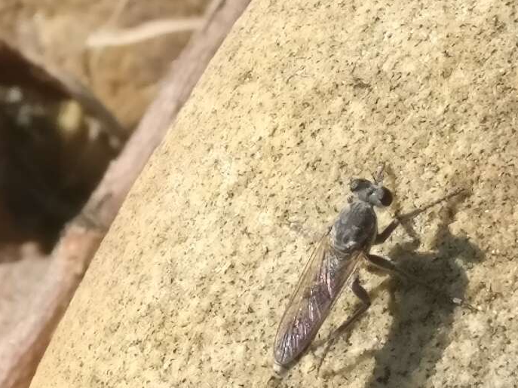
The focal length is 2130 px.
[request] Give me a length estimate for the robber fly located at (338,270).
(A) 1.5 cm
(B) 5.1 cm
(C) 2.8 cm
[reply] (A)
